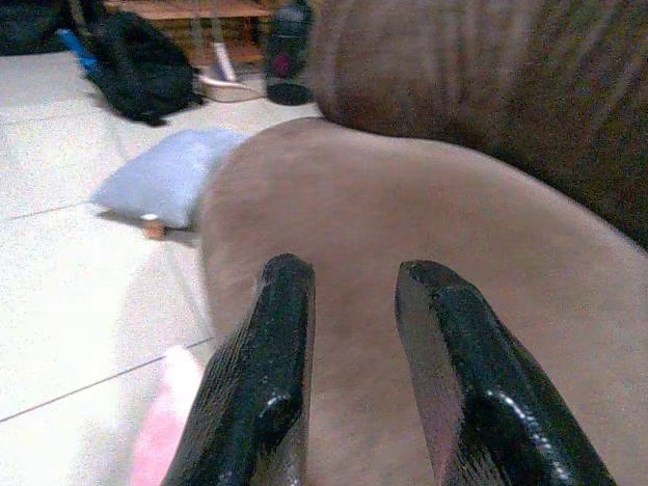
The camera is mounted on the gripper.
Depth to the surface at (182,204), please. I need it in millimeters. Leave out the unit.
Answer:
928
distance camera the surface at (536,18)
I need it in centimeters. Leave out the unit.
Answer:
56.6
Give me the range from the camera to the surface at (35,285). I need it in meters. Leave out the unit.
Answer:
0.849
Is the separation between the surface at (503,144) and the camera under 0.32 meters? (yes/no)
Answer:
no
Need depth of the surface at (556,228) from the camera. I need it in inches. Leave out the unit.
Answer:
19.3
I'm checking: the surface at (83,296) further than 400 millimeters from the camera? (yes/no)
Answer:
yes
